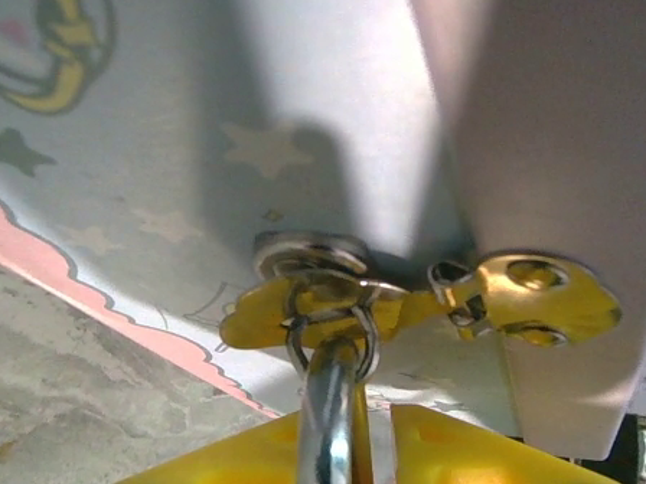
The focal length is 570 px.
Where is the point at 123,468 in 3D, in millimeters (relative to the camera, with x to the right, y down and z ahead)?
(-53, 60, 154)

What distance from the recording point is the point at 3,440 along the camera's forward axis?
0.401 feet

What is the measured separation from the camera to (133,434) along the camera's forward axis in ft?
0.505

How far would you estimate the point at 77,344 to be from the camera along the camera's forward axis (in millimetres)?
132

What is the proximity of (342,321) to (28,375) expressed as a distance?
84 mm

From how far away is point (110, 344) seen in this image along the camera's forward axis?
0.459 feet

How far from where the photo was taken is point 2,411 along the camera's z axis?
0.394 feet

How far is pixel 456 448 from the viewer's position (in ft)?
0.240

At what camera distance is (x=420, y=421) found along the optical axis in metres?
0.082

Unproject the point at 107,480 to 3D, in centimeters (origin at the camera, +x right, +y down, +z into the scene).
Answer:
(-5.6, 6.2, 15.1)

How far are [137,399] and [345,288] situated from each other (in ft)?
0.340

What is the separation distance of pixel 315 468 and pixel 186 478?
20 mm

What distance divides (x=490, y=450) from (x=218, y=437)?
133 mm

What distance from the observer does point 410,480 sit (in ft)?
0.218

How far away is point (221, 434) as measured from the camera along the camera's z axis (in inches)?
7.42

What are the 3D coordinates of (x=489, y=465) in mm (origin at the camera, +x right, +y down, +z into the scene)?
(21, 28, 70)
